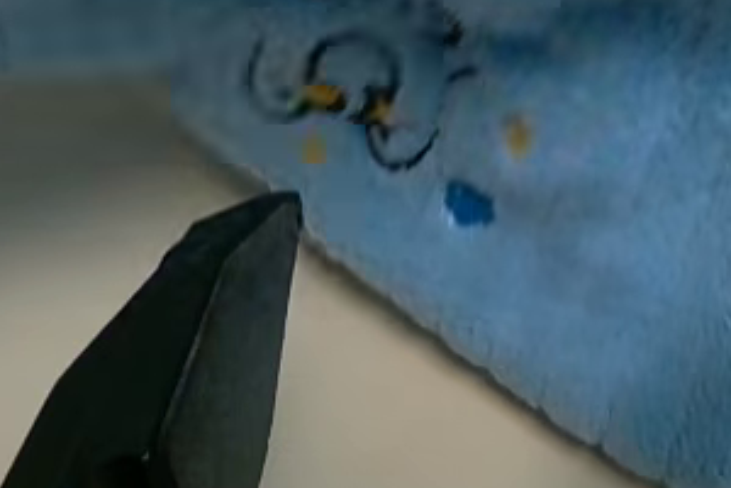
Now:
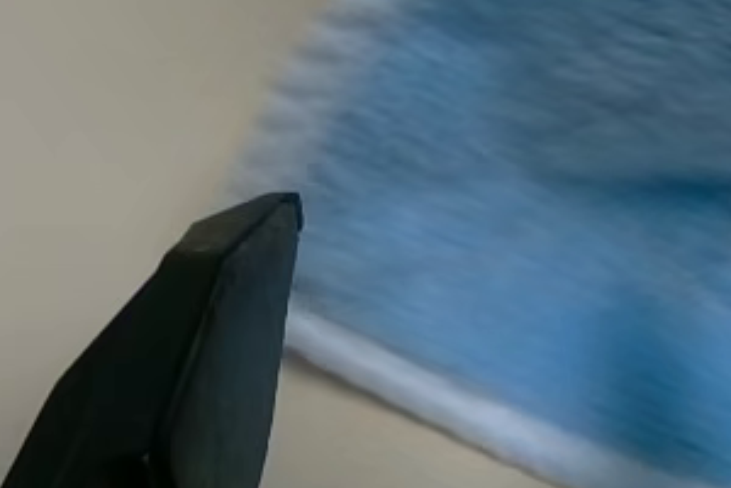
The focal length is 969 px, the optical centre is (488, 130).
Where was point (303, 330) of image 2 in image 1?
hidden
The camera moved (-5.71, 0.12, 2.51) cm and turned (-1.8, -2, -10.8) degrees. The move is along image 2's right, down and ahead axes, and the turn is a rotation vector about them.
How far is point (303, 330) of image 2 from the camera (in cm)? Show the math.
Same point in image 1: hidden, so can't triangulate
Depth ≈ 18.4 cm
